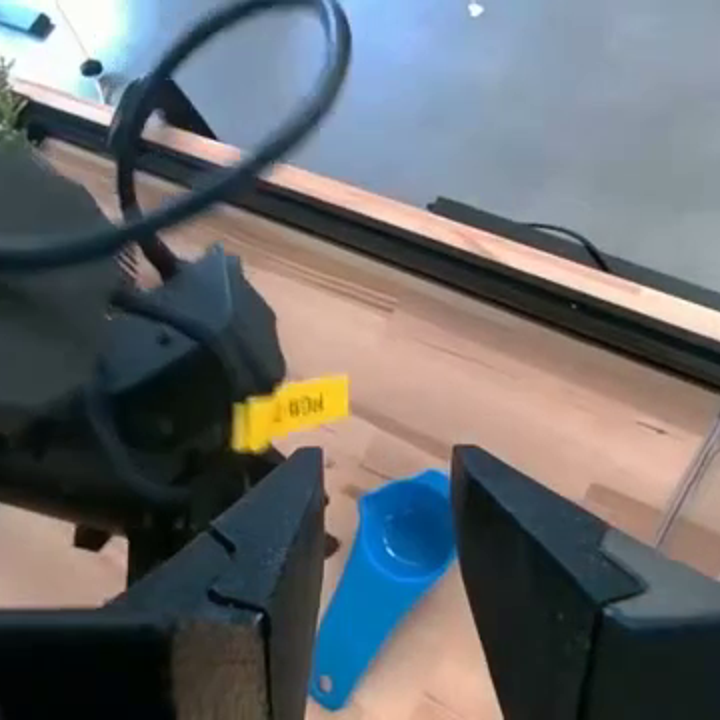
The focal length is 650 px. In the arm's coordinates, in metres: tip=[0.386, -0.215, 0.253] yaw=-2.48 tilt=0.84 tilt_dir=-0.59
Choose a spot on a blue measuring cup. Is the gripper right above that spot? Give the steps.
Blue measuring cup: pixel (403, 549)
Going straight down, the gripper lands at: (517, 594)
Gap right in the image ≈ -0.056 m
Gap up in the image ≈ 0.022 m
Image right, in the arm's axes = (cos(yaw), sin(yaw)) = (cos(-2.48), sin(-2.48)) = (-0.789, -0.614)
Image up, in the arm's axes = (-sin(yaw), cos(yaw)) = (0.614, -0.789)
Move = gap right × image right + gap up × image up = -0.056 × (-0.789, -0.614) + 0.022 × (0.614, -0.789) = (0.058, 0.017) m
Target = tip + move = (0.386, -0.215) + (0.058, 0.017) = (0.444, -0.198) m
Distance to move = √(0.058² + 0.017²) = 0.060 m
Lined up (within 0.02 m)? 0.060 ≥ 0.02, so no
